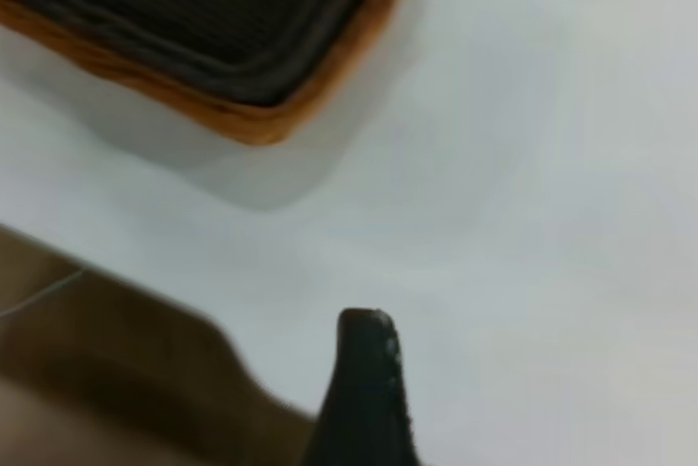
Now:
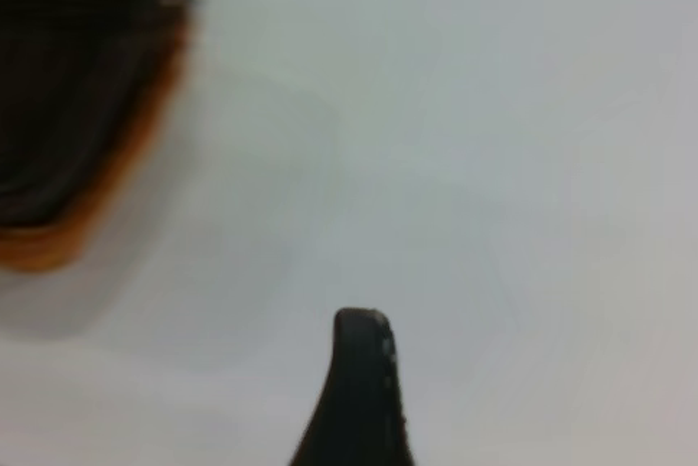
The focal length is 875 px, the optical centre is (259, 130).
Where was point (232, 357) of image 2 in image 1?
[428, 255]
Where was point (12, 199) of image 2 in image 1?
[244, 79]
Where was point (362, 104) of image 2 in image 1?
[601, 21]
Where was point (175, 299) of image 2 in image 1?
[378, 191]
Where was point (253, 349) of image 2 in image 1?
[448, 252]
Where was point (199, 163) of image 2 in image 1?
[418, 62]
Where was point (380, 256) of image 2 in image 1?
[594, 182]
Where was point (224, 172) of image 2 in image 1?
[442, 74]
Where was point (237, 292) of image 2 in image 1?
[440, 194]
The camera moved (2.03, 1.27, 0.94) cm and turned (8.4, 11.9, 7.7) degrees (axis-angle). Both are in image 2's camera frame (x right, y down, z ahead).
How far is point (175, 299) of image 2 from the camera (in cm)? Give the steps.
Match in image 1: (378, 191)
Lens distortion: small
Without the rotation = (378, 191) rotated by (-8.4, -11.9, -7.7) degrees = (212, 317)
Disparity in x = 212 - 175 = 37 px
Pixels from centre = 212 - 259 = -47 px
Depth = (focal length × move right - pixels from centre × move ahead) / disparity = (875 × 2.03 - (-47) × 0.94) / 37 = (1776.25 - (-44.18)) / 37 = 1820.43 / 37 = 49.2 cm
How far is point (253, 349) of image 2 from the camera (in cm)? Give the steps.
Match in image 1: (448, 252)
Lens distortion: small
Without the rotation = (448, 252) rotated by (-8.4, -11.9, -7.7) degrees = (290, 367)
Disparity in x = 290 - 253 = 37 px
Pixels from centre = 290 - 259 = 31 px
Depth = (focal length × move right - pixels from centre × move ahead) / disparity = (875 × 2.03 - 31 × 0.94) / 37 = (1776.25 - 29.14) / 37 = 1747.11 / 37 = 47.2 cm
